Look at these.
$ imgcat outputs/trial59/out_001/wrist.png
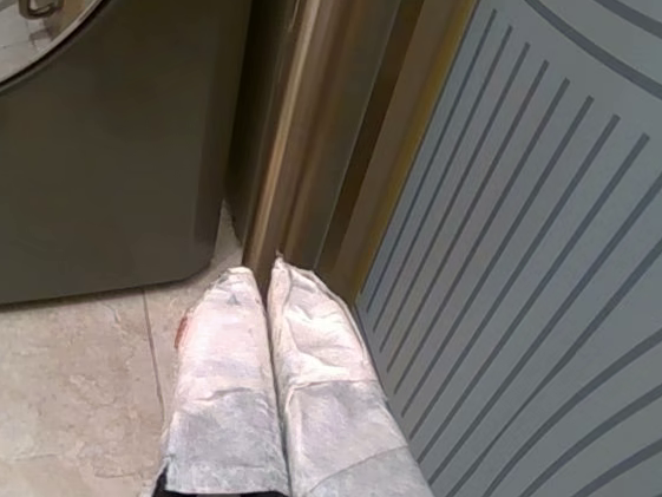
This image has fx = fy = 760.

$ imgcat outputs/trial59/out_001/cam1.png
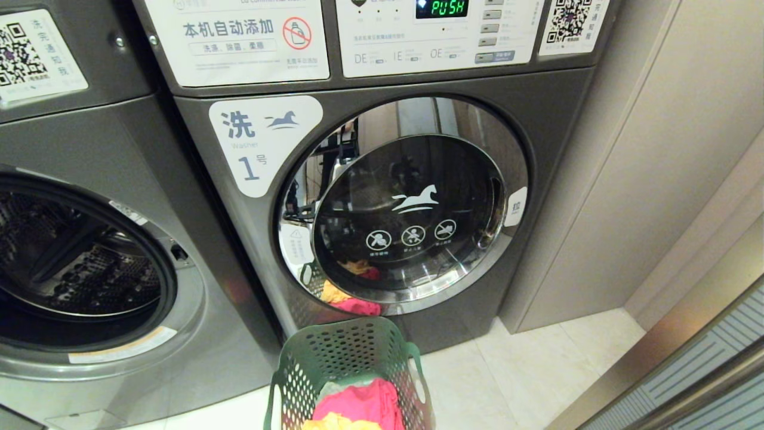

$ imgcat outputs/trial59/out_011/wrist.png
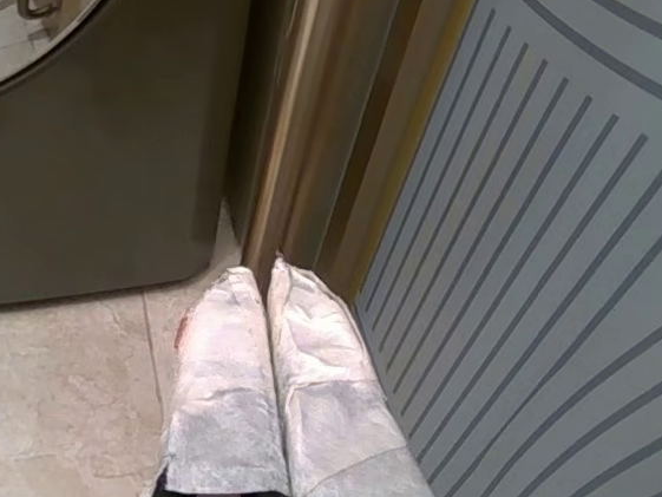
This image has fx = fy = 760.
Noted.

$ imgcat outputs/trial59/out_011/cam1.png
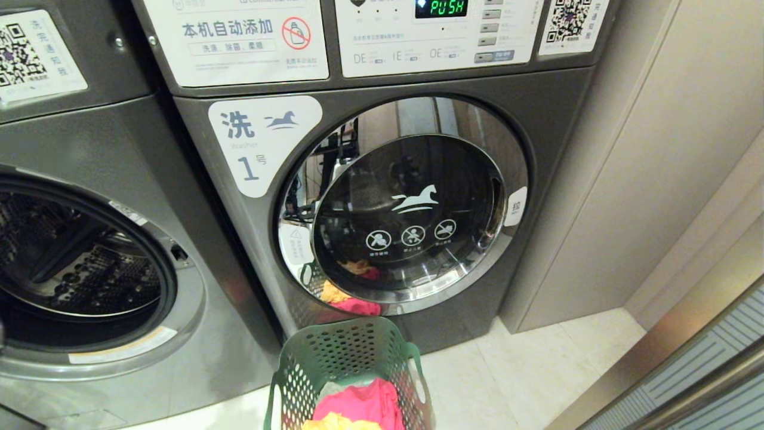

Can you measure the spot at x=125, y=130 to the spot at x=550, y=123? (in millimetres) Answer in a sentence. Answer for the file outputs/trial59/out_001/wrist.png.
Measured point to point, the spot at x=125, y=130 and the spot at x=550, y=123 are 536 mm apart.
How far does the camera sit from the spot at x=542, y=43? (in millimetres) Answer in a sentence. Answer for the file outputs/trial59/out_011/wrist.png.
The spot at x=542, y=43 lies at roughly 241 mm from the camera.
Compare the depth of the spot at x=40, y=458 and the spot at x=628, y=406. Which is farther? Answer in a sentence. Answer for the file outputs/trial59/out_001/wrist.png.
For the spot at x=40, y=458 versus the spot at x=628, y=406, the deeper object is the spot at x=40, y=458.
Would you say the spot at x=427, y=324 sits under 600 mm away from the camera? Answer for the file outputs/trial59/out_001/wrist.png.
yes
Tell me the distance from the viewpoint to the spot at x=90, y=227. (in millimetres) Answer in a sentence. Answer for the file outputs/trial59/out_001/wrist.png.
The photo places the spot at x=90, y=227 at a depth of 780 mm.
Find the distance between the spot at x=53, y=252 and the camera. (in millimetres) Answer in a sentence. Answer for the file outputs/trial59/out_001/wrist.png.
From where the picture was taken, the spot at x=53, y=252 is about 790 mm away.
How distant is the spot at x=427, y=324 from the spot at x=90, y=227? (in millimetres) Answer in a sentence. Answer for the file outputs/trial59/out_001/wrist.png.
The actual distance between the spot at x=90, y=227 and the spot at x=427, y=324 is close to 546 mm.
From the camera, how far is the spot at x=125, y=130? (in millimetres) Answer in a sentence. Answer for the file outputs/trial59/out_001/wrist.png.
In camera coordinates, the spot at x=125, y=130 has a depth of 704 mm.
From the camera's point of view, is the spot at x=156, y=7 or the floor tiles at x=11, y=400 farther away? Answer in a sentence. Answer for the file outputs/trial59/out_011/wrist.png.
Between the floor tiles at x=11, y=400 and the spot at x=156, y=7, the greater distance from the camera belongs to the floor tiles at x=11, y=400.
